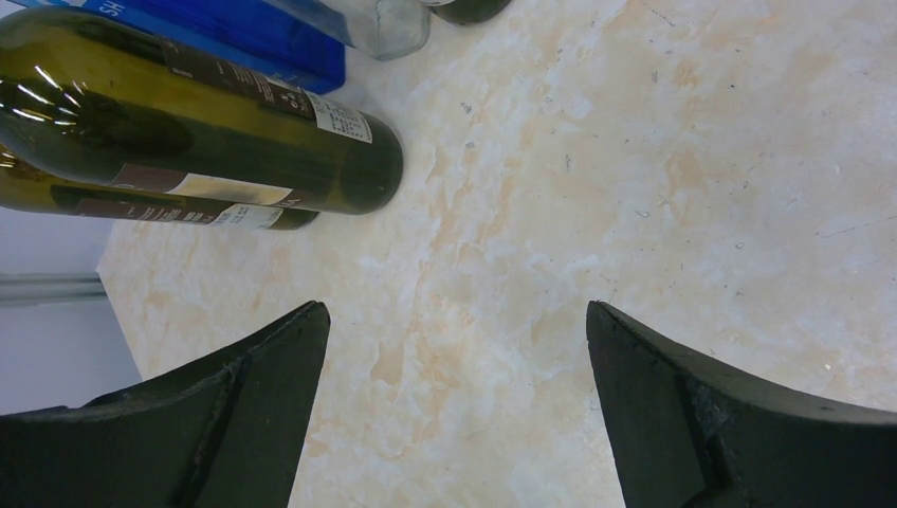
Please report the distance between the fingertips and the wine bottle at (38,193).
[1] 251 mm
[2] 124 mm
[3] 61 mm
[1] 251 mm
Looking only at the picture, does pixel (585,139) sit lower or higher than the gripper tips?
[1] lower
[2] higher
[2] higher
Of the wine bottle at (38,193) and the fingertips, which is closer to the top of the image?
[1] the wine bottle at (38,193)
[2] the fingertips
[1] the wine bottle at (38,193)
